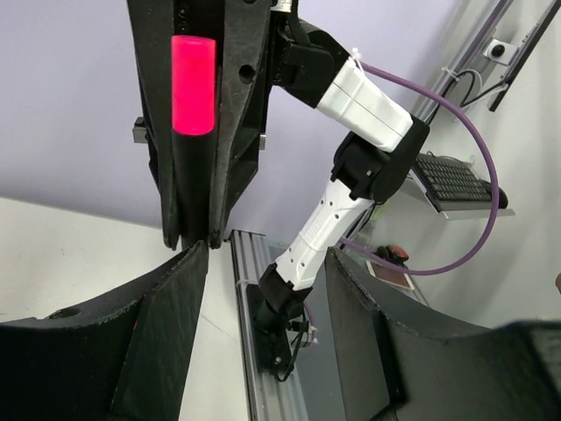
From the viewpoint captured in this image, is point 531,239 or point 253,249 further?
point 531,239

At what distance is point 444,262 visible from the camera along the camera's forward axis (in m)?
1.29

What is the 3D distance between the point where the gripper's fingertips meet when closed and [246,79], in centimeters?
8.1

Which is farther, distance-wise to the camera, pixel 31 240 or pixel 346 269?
pixel 31 240

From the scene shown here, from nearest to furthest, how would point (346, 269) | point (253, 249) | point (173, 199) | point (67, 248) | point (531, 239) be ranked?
point (346, 269) < point (173, 199) < point (67, 248) < point (253, 249) < point (531, 239)

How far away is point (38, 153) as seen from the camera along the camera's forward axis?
2.274 feet

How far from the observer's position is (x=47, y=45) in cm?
58.9

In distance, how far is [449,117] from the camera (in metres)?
0.92

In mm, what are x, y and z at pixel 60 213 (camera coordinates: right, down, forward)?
(-456, 2, 710)

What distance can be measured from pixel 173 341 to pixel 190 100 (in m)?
0.08

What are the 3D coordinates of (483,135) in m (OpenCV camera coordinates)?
(0.594, -0.224, 0.988)

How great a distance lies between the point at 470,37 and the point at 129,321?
0.83m

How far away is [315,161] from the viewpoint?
2.687ft

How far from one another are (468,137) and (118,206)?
95.7cm

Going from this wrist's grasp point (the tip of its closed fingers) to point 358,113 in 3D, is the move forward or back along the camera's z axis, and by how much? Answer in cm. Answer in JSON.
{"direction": "forward", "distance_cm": 22.5}

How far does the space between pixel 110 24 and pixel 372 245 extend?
3.069 ft

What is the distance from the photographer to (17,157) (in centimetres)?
69.1

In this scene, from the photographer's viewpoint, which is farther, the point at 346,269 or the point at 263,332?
the point at 263,332

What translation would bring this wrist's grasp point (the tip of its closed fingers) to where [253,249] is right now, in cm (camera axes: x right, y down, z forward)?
(-5.8, 7.5, 71.7)

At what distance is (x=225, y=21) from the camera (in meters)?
0.15

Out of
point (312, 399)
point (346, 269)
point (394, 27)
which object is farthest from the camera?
point (394, 27)

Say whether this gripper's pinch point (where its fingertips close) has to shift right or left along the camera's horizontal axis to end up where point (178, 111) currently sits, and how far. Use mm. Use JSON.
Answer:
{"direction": "left", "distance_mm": 31}

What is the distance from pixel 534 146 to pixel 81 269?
1.26 meters

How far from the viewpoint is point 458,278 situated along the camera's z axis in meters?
1.38

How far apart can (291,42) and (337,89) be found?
0.278 ft

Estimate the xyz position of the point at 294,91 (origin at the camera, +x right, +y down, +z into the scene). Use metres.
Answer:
(0.014, -0.107, 0.302)

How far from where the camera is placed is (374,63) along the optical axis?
28.71 inches
